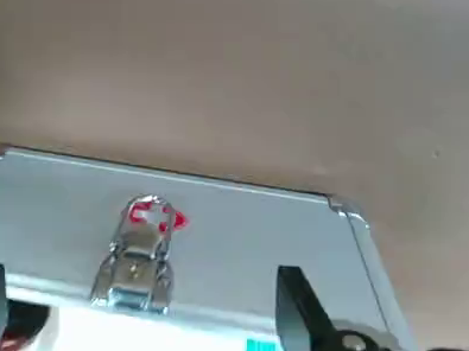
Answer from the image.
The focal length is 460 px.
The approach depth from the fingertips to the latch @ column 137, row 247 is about 0.056 meters.
